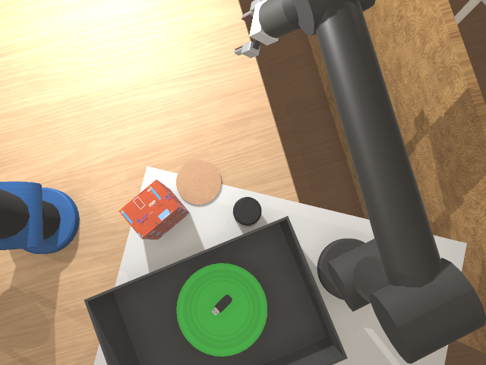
Q: From the camera, how far is the plate at 228,323? Give it in centimetres. Return JSON.
A: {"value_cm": 98.6}
Q: What distance separates the plug at 222,304 from the camera? Give it in centimetres. Return JSON.
A: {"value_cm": 98.3}
Q: Determine the distance from the surface at 145,135 to the surface at 26,162. Give it in centimetres. Return JSON.
A: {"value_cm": 25.8}
Q: distance from camera to the surface at 190,42? Give it in centimetres. Return JSON.
A: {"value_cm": 106.8}
Q: Which lies at a shorter distance from the camera: the coaster at 198,182 or the box at 154,211? Return JSON.
A: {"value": "box"}
Q: Identify whichever of the surface at 145,135 and the surface at 310,271 lies farther from the camera. Return JSON.
A: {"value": "surface at 145,135"}
Q: Say which is more distant from the camera: the surface at 367,321 or the surface at 284,45. Return JSON.
A: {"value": "surface at 284,45"}
Q: How much distance separates the camera from the surface at 210,259? Give it in centimetres. Return JSON.
A: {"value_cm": 100.6}
